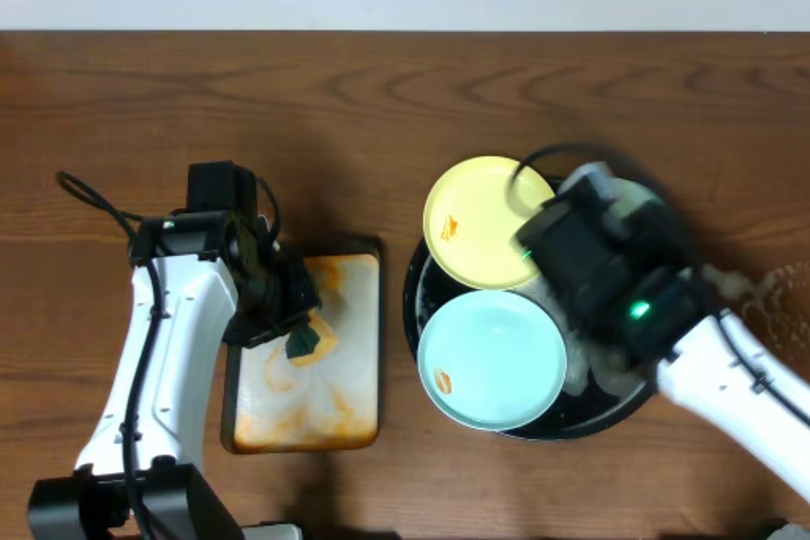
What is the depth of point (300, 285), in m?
0.732
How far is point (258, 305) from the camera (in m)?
0.679
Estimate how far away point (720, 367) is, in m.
0.485
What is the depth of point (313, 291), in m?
0.728
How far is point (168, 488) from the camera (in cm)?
40.8
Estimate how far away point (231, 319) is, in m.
0.732
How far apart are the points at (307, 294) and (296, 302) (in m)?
0.014
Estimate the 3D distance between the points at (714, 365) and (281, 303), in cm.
42.3
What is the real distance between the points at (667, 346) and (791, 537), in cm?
28.5
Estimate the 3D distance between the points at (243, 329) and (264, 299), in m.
0.066
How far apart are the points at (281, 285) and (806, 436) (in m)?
0.488
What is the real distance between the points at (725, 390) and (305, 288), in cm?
42.8
